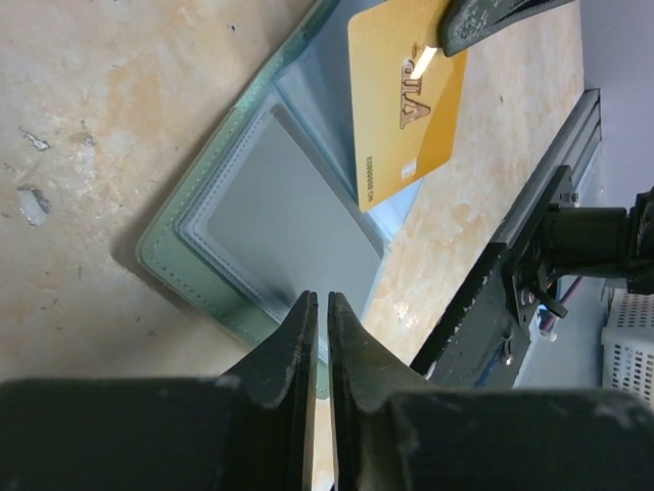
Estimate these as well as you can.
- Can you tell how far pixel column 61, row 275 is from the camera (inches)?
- Pixel column 61, row 275 sits about 4.3 inches away.
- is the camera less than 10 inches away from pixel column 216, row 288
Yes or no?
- Yes.
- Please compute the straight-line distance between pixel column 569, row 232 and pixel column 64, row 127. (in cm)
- ~38.9 centimetres
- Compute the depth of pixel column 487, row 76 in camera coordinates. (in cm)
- Approximately 30.9 centimetres.
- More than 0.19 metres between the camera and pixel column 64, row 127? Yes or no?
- No.
